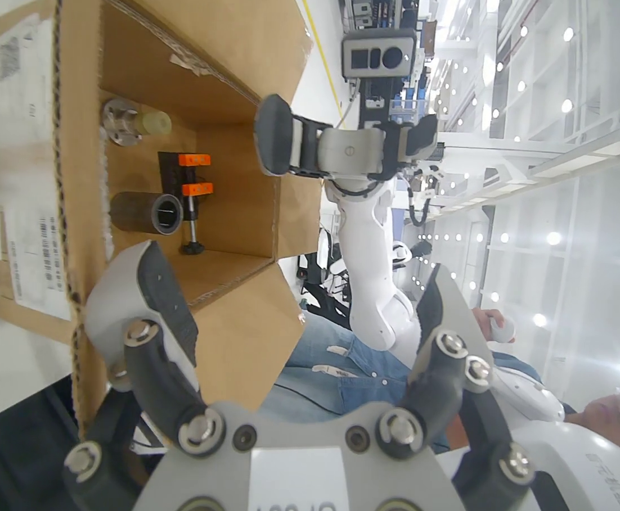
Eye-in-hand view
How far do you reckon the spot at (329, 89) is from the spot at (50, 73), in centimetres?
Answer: 408.6 cm
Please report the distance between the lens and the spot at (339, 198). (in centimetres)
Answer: 34.2 cm
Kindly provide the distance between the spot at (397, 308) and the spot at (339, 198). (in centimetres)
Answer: 23.7 cm
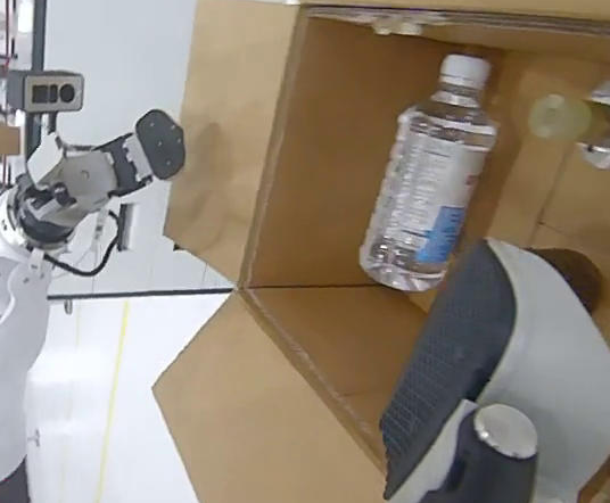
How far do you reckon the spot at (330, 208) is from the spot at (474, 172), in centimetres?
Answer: 11.1 cm
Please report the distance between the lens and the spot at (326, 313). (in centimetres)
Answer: 47.6 cm
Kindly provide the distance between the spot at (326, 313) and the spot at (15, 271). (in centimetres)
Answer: 30.2 cm
